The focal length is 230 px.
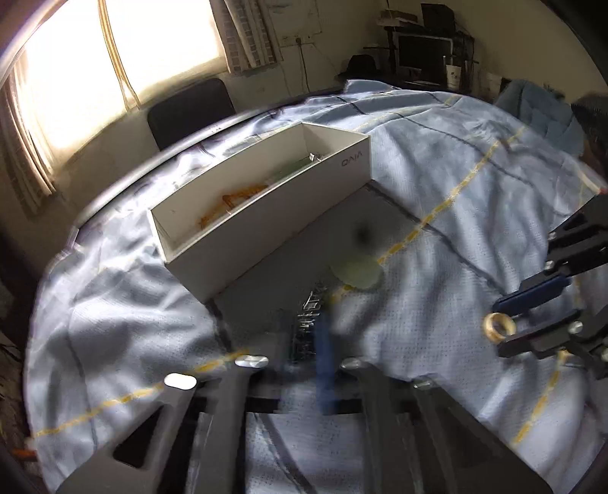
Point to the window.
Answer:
(95, 76)

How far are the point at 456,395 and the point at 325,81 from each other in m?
1.621

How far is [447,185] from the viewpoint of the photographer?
0.611ft

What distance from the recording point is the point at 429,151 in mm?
222

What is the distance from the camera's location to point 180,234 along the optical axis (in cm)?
20.5

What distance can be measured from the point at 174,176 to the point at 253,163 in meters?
0.198

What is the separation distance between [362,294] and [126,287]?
7.99 inches

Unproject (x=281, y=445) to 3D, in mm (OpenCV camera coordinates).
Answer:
(-12, 94, 90)

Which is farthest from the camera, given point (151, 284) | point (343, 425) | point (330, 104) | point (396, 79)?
point (396, 79)

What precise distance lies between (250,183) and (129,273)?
154 mm

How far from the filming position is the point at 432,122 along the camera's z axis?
10.22 inches

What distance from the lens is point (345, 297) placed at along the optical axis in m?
0.138

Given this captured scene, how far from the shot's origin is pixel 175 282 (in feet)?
0.562

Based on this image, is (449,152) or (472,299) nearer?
(472,299)

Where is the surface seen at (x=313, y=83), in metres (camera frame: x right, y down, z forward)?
(0.050, -1.082, 1.150)

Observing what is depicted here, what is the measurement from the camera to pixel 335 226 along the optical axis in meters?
0.177

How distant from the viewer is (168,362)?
0.120 m

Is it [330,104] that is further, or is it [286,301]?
[330,104]
